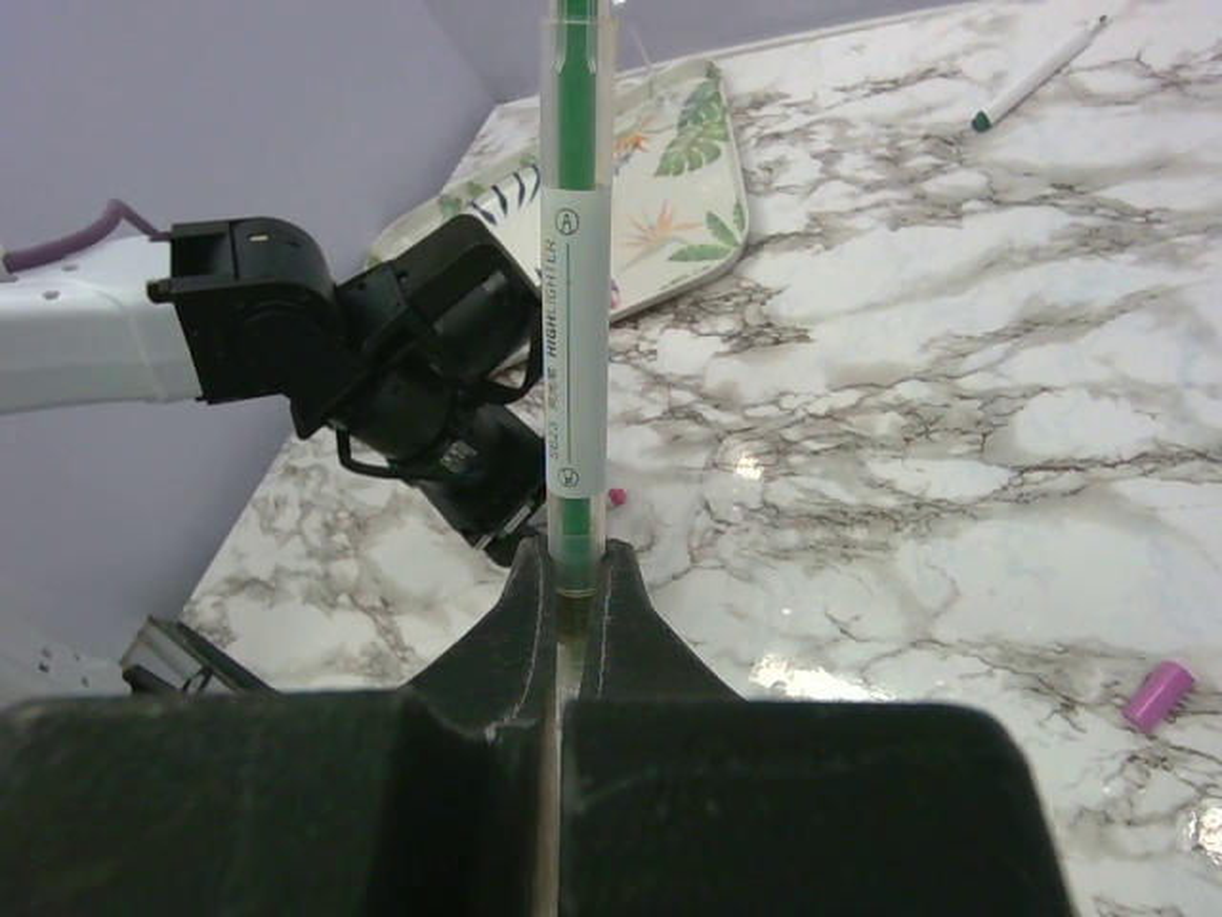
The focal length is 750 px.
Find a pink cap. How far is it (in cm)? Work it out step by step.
Pixel: (1169, 682)
Edge pixels: (1133, 722), (1183, 667)
Size in pixels = sqrt((1183 - 1133)^2 + (722 - 667)^2) = 74 px
Actual size ≈ 3.2 cm
Depth = focal length * actual size / size in pixels = 750 * 3.2 / 74 = 32.4 cm
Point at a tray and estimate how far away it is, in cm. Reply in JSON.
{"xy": [680, 195], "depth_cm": 65.2}
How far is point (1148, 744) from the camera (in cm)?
31.5
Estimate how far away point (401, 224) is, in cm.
87.8
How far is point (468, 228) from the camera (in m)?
0.362
